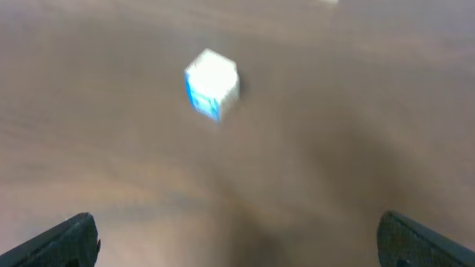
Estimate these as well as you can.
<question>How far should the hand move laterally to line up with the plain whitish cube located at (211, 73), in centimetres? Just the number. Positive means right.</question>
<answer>-1.8</answer>
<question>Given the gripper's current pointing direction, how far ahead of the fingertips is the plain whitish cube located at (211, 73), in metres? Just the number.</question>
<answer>0.153</answer>
